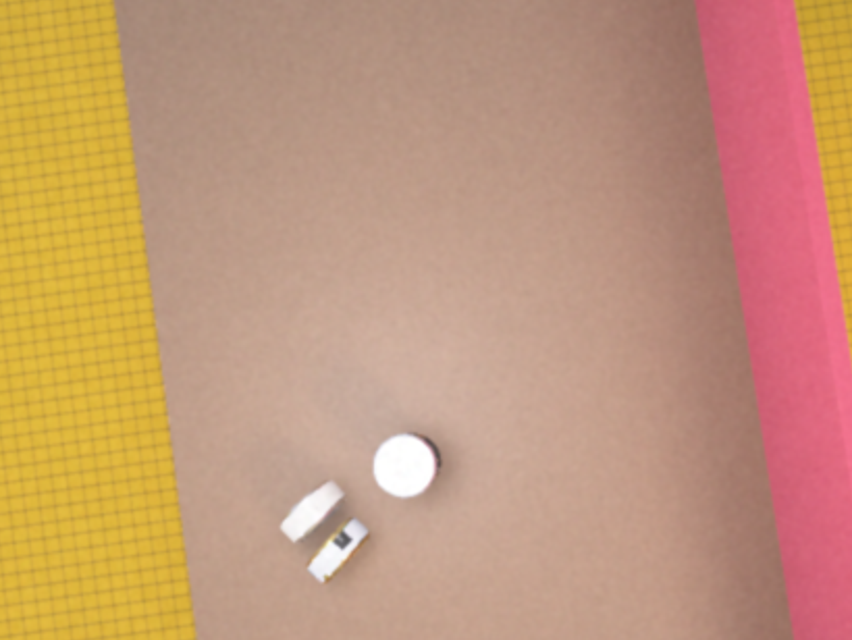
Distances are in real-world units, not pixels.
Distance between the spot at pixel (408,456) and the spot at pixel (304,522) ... 153 mm
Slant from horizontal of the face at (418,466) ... 0°
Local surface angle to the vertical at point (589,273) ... 90°
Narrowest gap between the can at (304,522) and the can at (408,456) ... 53 mm
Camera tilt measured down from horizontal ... 82°
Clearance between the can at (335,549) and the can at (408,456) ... 60 mm
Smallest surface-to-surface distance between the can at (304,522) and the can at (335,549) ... 19 mm
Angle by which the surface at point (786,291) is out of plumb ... 0°
